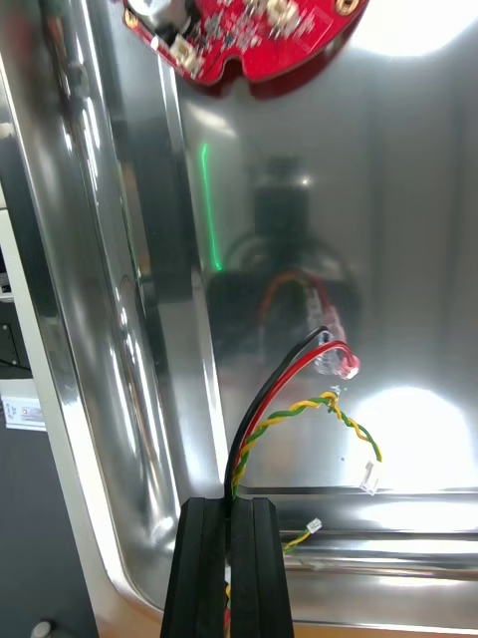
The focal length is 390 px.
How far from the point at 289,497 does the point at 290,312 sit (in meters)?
0.09

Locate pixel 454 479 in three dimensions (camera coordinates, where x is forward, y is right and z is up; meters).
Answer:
(0.172, 0.099, -0.071)

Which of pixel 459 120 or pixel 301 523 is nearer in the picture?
pixel 459 120

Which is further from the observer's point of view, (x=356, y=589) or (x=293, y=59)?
(x=356, y=589)

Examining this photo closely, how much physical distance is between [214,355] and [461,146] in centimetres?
12.0

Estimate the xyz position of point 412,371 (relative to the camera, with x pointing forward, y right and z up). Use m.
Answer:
(0.160, 0.075, -0.022)

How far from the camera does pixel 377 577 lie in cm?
17.9

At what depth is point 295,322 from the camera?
0.527 ft

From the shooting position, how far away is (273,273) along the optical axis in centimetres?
15.6

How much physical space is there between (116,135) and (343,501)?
186mm

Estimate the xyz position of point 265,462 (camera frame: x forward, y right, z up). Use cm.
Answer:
(18.1, 1.6, -6.6)

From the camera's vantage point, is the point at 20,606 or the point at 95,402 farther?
the point at 20,606

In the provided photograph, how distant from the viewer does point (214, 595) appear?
0.08 metres

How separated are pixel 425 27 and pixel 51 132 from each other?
0.13m

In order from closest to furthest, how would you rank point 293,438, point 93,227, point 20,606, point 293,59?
point 293,59 → point 93,227 → point 293,438 → point 20,606

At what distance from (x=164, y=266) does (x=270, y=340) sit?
0.174ft

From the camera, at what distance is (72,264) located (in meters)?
0.15

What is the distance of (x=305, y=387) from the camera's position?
0.17 metres

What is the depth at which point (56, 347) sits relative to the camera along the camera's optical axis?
148 millimetres

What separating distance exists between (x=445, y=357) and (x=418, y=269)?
3.8cm

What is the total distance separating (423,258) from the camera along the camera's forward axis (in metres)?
0.15

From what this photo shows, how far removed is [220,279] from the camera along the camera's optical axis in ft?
0.52

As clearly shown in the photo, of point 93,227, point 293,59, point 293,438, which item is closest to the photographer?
point 293,59
